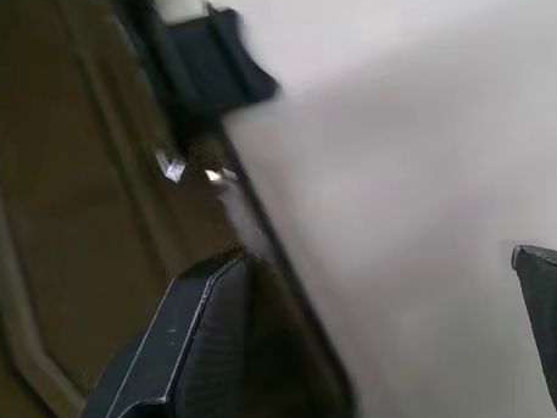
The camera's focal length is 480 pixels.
Operator: Camera-to-point x=35, y=233 range?
A: 5.0 cm
B: 7.6 cm
C: 11.5 cm
Robot: C
Operator: How far does point x=334, y=176 lie from the point of view of this shot?
A: 12.3 cm
B: 23.8 cm
C: 90.1 cm
D: 46.4 cm
Robot: A
Operator: Give the depth of point x=133, y=98 relative to the camera.
A: 12.6 cm
B: 9.0 cm
C: 6.4 cm
Robot: A
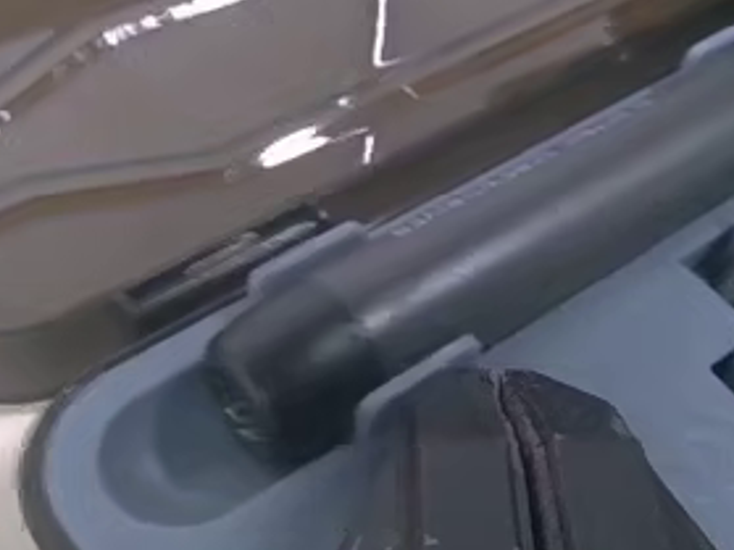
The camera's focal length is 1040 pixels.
Operator: Camera-to-point x=659, y=314 range?
A: 18.8 cm
B: 11.5 cm
Robot: B
Operator: How far does point x=209, y=353 lie from the point of view of this shot?
A: 10.5 cm
B: 4.8 cm
C: 3.2 cm
D: 7.1 cm
Robot: A
Operator: Give the depth of point x=716, y=277 relative to the camera.
A: 36.5 cm
B: 12.1 cm
C: 21.0 cm
Robot: B
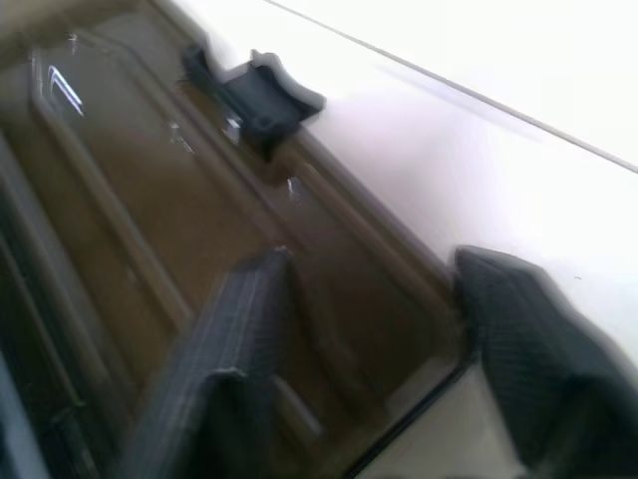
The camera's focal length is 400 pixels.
Operator: Camera-to-point x=308, y=406 range?
A: 17.0 cm
B: 33.2 cm
C: 8.7 cm
Robot: C
Operator: How far does point x=479, y=258 lie from the point of view of this shot?
A: 15.9 cm
B: 4.3 cm
C: 2.3 cm
D: 8.3 cm
Robot: D
Operator: Give the depth of point x=357, y=213 relative to the camera.
A: 30.7 cm
B: 52.1 cm
C: 18.1 cm
D: 10.7 cm
Robot: D
